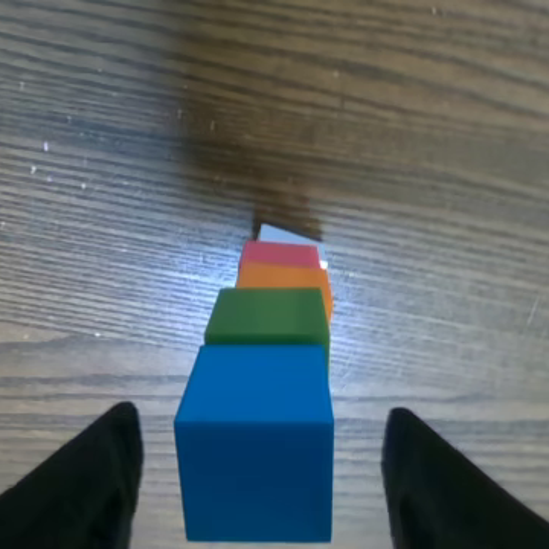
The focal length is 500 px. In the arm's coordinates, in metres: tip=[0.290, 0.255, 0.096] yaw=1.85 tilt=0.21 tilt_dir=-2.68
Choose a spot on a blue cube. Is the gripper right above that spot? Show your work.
Blue cube: pixel (255, 421)
Spot straight below the gripper: (260, 433)
Gap right in the picture: about 0.000 m
Gap up in the picture: about 0.015 m
Picture right, in the arm's axes = (cos(yaw), sin(yaw)) = (cos(1.85), sin(1.85)) = (-0.276, 0.961)
Picture up, in the arm's axes = (-sin(yaw), cos(yaw)) = (-0.961, -0.276)
Move = gap right * picture right + gap up * picture up = 0.000 * (-0.276, 0.961) + 0.015 * (-0.961, -0.276) = (-0.014, -0.004) m
Goal = tip + move = (0.290, 0.255) + (-0.014, -0.004) = (0.276, 0.251) m
Length of the move = sqrt((-0.014)^2 + (-0.004)^2) = 0.015 m
Lined up (within 0.02 m)? 0.015 < 0.02, so yes
